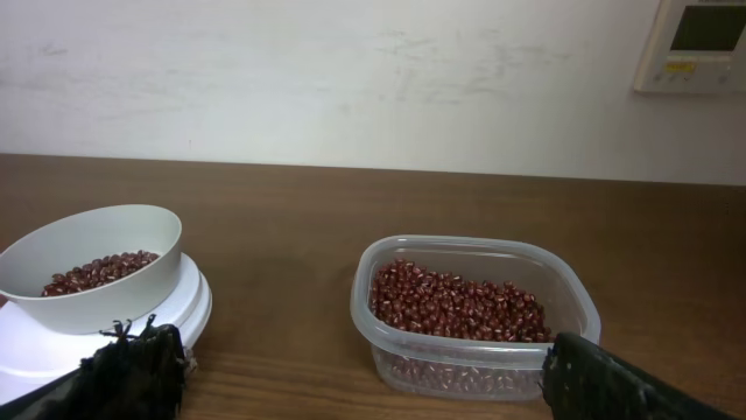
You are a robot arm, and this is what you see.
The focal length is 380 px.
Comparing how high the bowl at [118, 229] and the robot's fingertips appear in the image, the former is higher.
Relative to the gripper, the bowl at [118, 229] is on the left.
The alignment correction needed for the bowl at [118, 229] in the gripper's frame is 0.224 m left and 0.083 m down.
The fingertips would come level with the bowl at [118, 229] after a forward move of 0.221 m.
